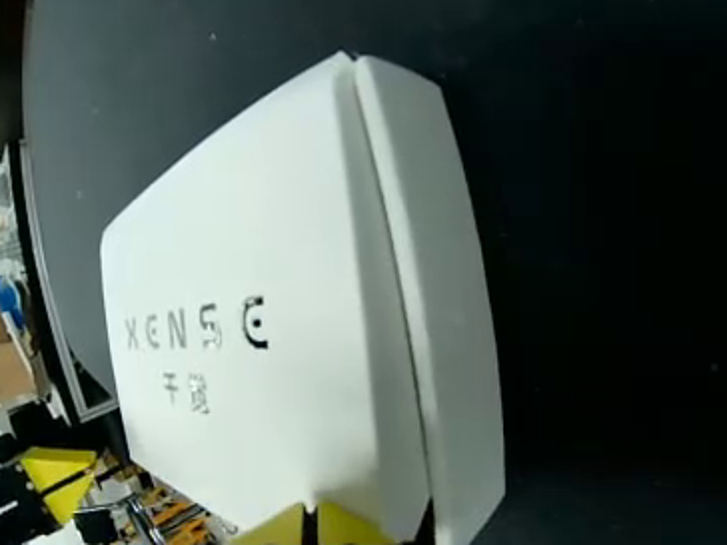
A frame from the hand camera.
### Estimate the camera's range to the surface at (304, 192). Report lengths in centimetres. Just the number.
9.5

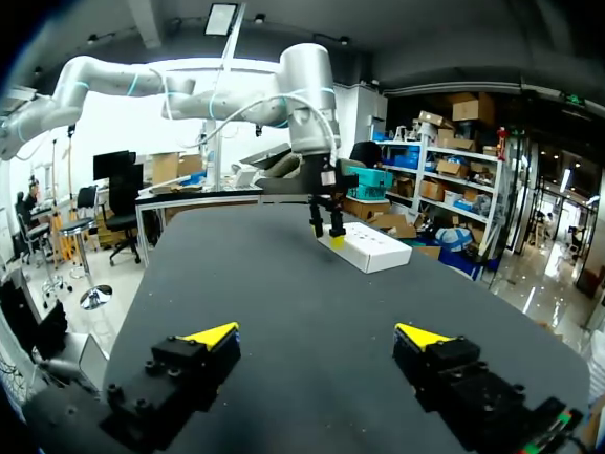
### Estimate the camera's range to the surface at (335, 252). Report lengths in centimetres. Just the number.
53.4

